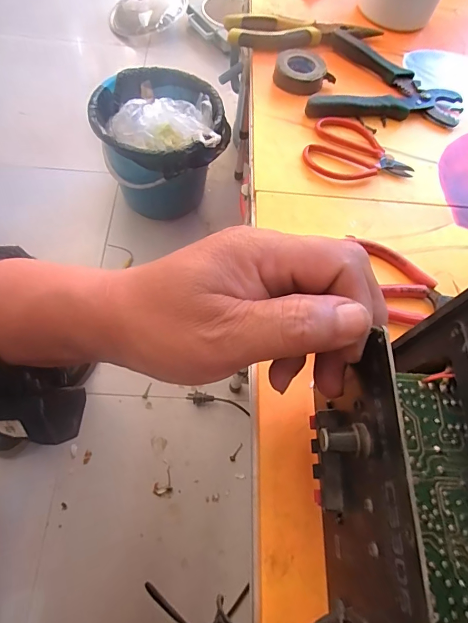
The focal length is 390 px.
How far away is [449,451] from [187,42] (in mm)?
1445

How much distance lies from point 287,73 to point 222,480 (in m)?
0.66

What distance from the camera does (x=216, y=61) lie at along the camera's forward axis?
1267 millimetres

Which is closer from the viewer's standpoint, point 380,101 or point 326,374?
point 326,374

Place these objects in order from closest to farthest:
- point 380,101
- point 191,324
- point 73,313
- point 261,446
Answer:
point 191,324 → point 73,313 → point 261,446 → point 380,101

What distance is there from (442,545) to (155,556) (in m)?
0.66

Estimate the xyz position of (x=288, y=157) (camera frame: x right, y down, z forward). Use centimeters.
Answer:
(5.2, -14.8, 36.7)

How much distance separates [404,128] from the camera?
0.40m

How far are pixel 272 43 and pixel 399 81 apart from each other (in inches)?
5.82

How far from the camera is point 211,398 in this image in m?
0.79

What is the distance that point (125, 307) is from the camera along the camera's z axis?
173mm

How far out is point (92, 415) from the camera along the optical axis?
0.77m

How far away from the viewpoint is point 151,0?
46.53 inches

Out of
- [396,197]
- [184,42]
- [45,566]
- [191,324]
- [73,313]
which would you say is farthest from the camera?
[184,42]

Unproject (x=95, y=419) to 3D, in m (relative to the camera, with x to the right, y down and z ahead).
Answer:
(-0.272, 0.210, 0.763)

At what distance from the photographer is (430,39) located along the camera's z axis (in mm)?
486

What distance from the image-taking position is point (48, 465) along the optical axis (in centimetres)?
72.2

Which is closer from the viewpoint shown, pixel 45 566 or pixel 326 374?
pixel 326 374

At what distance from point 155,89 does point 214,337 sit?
2.893 feet

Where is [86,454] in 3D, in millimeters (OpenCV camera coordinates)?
(-277, 268, 736)

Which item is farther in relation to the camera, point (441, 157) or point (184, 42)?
point (184, 42)

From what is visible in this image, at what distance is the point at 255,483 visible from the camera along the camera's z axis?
261 millimetres

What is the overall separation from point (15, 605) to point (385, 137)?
33.64 inches
